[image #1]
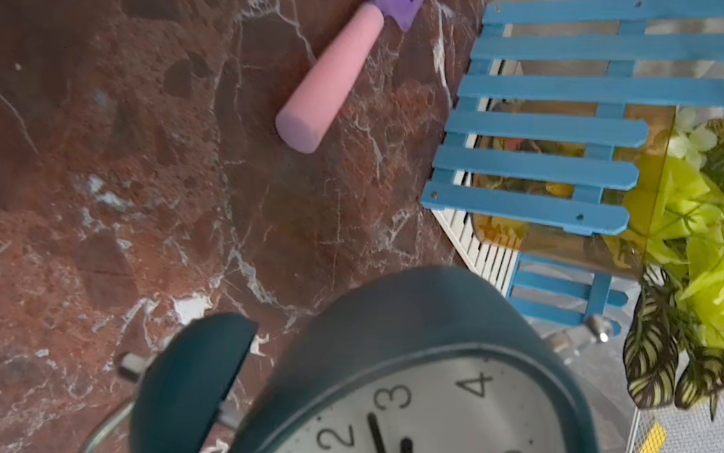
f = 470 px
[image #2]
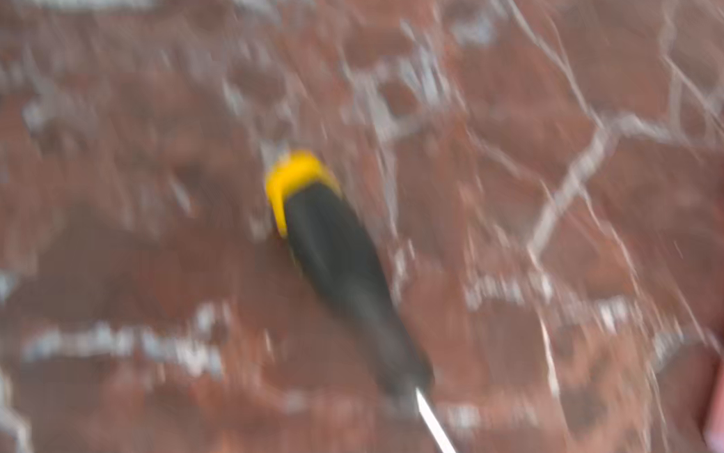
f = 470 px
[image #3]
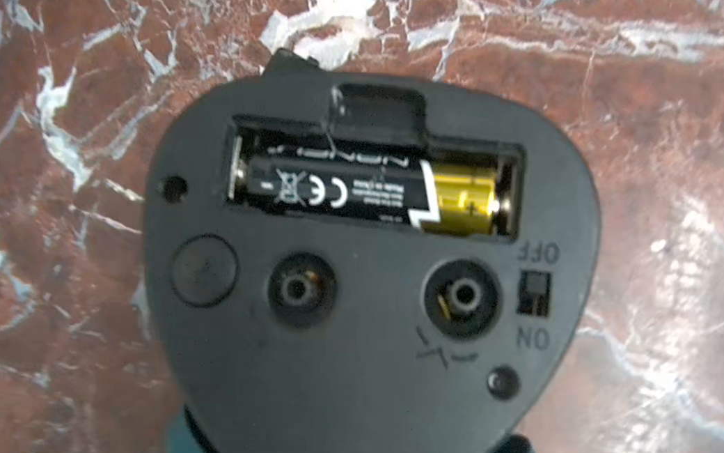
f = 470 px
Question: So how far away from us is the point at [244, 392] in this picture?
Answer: 8.0 cm

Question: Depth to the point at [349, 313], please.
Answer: 8.0 cm

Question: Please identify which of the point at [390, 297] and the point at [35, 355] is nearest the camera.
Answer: The point at [390, 297]

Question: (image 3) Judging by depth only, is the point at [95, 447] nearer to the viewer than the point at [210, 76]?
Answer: Yes

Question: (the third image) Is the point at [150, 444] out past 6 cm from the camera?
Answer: Yes

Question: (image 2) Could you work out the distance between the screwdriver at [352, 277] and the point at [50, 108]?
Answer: 10.4 cm

